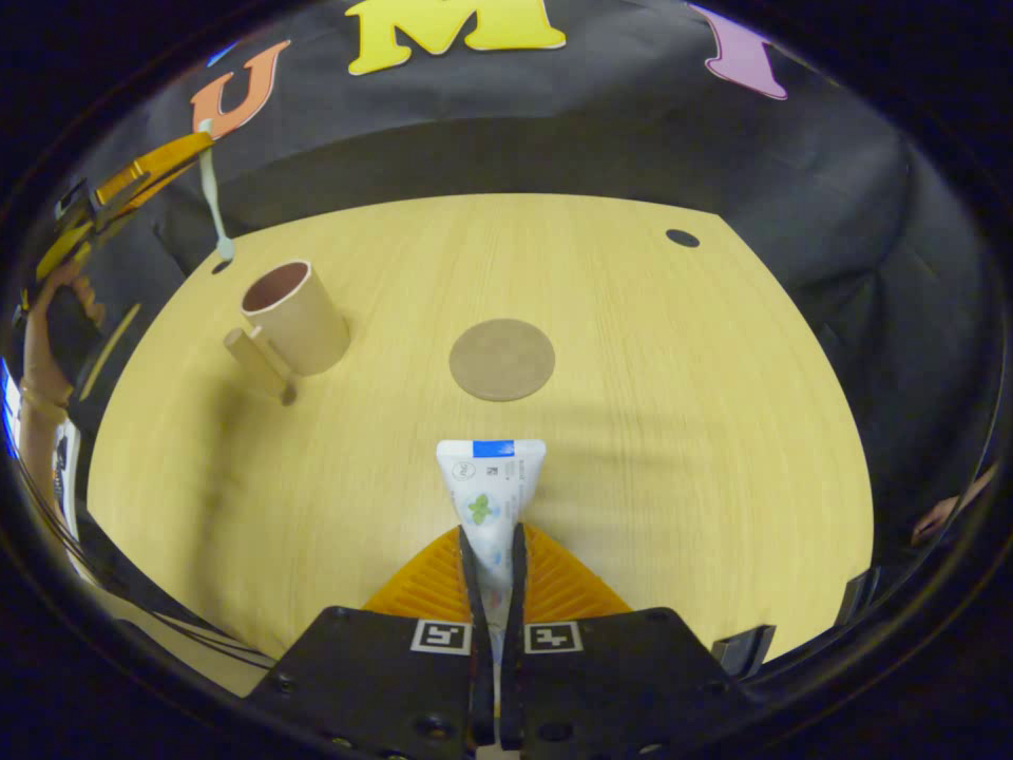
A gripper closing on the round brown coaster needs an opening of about 8 cm.
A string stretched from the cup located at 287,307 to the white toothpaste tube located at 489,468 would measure 20 cm.
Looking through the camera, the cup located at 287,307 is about 21 cm away.
